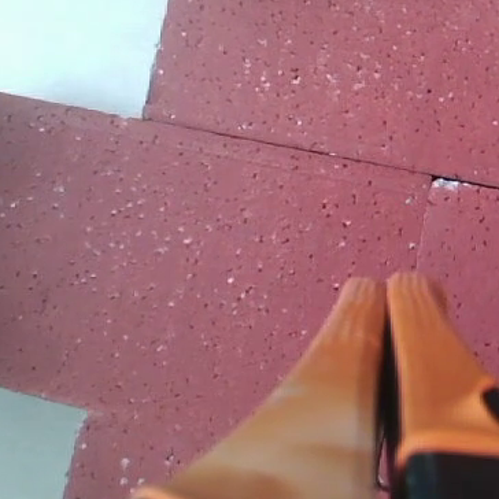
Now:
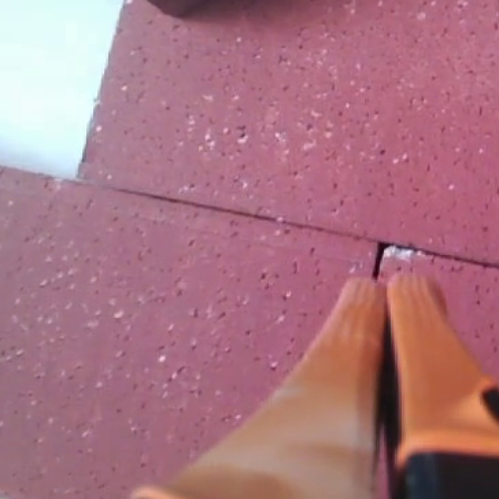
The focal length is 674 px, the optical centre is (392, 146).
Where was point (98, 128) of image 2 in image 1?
[160, 71]
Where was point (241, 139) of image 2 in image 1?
[295, 80]
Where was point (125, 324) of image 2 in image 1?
[194, 249]
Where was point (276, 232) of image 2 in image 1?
[335, 166]
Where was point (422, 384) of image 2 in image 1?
on the gripper
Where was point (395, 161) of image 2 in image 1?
[441, 99]
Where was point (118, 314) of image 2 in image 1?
[187, 240]
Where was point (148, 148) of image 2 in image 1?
[209, 90]
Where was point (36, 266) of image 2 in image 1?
[108, 200]
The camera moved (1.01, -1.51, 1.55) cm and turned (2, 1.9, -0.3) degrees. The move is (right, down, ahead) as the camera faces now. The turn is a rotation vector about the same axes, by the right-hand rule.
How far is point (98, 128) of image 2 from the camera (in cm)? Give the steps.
Same point in image 1: (160, 71)
Lens distortion: small
Without the rotation = (160, 71) rotated by (-2, -1.9, 0.3) degrees = (136, 93)
Disparity in x = 136 − 98 = 38 px
Pixels from centre = 136 − 392 = -256 px
Depth = (focal length × move right − pixels from centre × move ahead) / disparity = (674 × 1.01 − (-256) × 1.55) / 38 = (680.74 − (-396.8)) / 38 = 1077.54 / 38 = 28.4 cm
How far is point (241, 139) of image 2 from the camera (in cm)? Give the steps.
Same point in image 1: (295, 80)
Lens distortion: small
Without the rotation = (295, 80) rotated by (-2, -1.9, 0.3) degrees = (273, 103)
Disparity in y = 103 − 139 = -36 px
Pixels from centre = 103 − 146 = -43 px
Depth = (focal length × move down − pixels from centre × move ahead) / disparity = (674 × (-1.51) − (-43) × 1.55) / (-36) = (-1017.74 − (-66.65)) / (-36) = -951.09 / (-36) = 26.4 cm
